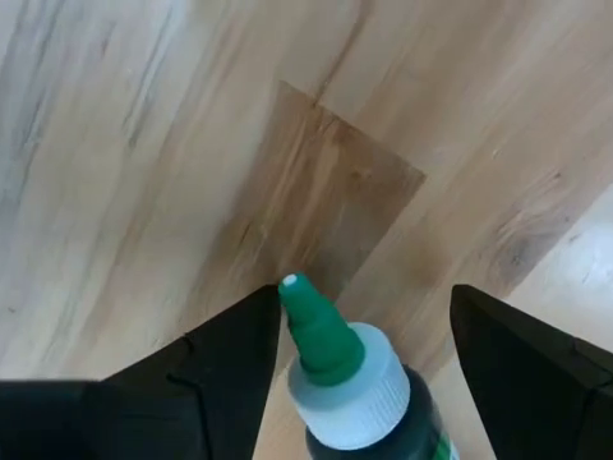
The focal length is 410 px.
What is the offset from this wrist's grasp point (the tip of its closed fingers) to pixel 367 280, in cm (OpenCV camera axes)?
(0.0, -0.7, -0.1)

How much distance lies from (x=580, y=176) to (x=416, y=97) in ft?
0.16

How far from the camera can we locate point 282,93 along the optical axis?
8.5 centimetres

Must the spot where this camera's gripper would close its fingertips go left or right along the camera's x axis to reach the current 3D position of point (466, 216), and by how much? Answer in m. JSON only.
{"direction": "right", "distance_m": 0.024}

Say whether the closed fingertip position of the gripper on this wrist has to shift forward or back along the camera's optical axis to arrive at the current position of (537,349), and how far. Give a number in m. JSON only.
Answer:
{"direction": "back", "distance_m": 0.043}

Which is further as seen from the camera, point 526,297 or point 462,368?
point 526,297

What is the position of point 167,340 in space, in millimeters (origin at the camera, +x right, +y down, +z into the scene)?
(-37, 29, 112)

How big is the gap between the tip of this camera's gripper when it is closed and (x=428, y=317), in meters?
0.02

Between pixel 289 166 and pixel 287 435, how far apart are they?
90 millimetres

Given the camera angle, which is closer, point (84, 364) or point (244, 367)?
point (244, 367)

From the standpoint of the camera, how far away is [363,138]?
91 mm

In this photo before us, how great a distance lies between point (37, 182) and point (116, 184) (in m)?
0.02

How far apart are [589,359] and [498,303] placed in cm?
2.6

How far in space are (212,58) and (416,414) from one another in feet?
0.29

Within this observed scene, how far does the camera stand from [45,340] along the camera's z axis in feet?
0.35

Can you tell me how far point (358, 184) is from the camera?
0.10m

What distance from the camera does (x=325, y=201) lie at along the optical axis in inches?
3.81

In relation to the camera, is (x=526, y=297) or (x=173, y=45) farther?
(x=526, y=297)

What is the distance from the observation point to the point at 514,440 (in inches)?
2.88

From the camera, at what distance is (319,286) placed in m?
0.11

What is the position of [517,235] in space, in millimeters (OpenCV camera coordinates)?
(56, 2, 106)

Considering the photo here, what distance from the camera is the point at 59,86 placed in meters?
0.08

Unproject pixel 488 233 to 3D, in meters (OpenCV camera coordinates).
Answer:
(0.047, 0.001, 0.105)

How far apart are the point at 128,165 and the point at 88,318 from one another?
43 millimetres

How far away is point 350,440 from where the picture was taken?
89 mm
